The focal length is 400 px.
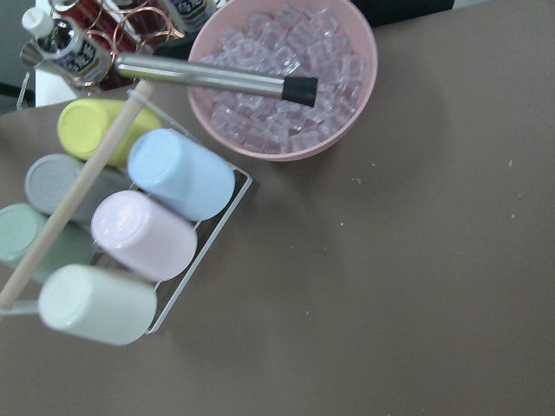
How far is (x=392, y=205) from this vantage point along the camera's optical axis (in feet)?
1.50

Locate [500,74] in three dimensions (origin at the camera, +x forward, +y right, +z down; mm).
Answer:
(459, 254, -155)

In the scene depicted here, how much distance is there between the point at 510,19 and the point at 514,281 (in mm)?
302

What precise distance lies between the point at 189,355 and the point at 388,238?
0.877 feet

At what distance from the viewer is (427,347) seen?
42.3 centimetres

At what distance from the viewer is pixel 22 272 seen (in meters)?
0.34

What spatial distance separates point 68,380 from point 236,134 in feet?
1.21

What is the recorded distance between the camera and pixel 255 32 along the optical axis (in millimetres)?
470

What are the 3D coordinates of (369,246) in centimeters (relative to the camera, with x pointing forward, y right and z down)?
(45.4, 10.3, 4.1)

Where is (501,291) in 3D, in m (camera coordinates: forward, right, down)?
(0.418, 0.232, 0.084)

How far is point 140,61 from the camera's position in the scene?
0.39 meters

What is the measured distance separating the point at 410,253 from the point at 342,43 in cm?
24.3

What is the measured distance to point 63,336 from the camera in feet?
1.68

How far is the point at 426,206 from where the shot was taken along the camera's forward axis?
17.69 inches

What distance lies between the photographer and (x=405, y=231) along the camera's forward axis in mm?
449

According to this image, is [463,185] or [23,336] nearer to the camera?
[463,185]

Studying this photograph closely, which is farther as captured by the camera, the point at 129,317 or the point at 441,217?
the point at 441,217

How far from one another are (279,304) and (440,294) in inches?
6.89

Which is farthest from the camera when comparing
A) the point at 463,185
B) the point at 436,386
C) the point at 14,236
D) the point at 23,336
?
the point at 23,336

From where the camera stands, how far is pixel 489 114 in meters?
0.45

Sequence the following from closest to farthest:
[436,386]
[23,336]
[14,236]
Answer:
[14,236] → [436,386] → [23,336]

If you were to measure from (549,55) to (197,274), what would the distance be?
18.80 inches
